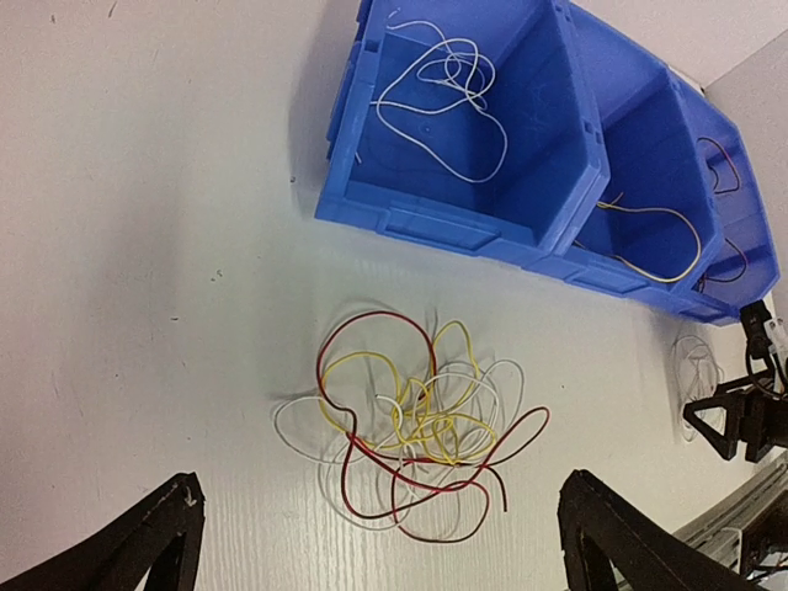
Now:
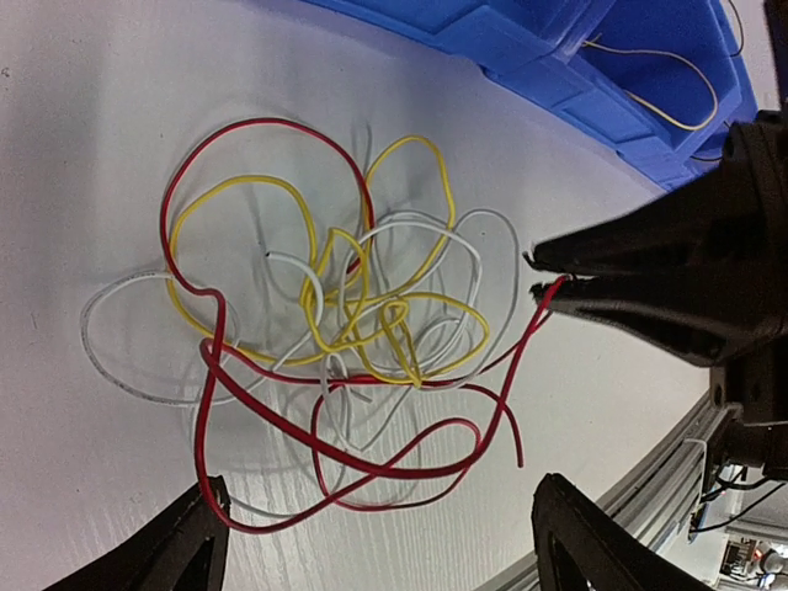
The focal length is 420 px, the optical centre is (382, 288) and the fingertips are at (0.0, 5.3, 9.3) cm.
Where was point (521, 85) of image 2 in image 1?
[540, 269]
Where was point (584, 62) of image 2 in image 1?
[578, 249]
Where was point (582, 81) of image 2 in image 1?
[578, 265]
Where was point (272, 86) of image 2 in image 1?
[379, 290]
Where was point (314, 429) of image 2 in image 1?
[394, 485]
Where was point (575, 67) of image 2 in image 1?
[569, 258]
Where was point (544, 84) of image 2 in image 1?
[554, 267]
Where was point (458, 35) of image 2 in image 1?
[488, 251]
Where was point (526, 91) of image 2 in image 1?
[545, 271]
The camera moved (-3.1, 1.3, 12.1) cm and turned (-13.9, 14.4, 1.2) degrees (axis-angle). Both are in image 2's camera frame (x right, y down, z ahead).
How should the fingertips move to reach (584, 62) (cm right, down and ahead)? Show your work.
In image 1: (578, 249)
Lens distortion: too large to triangulate
Depth ≈ 16.7 cm
Right of the camera ≈ 9.8 cm
Down from the camera ≈ -11.0 cm
From the fingertips = (right, down, depth) - fingertips = (9.8, -11.0, 16.7) - (0.0, 5.3, 9.3) = (9.8, -16.3, 7.4) cm
Between the fingers? no
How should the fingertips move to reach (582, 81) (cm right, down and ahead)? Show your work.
In image 1: (578, 265)
Lens distortion: too large to triangulate
Depth ≈ 17.0 cm
Right of the camera ≈ 9.7 cm
Down from the camera ≈ -10.0 cm
From the fingertips = (right, down, depth) - fingertips = (9.7, -10.0, 17.0) - (0.0, 5.3, 9.3) = (9.7, -15.3, 7.7) cm
Between the fingers? no
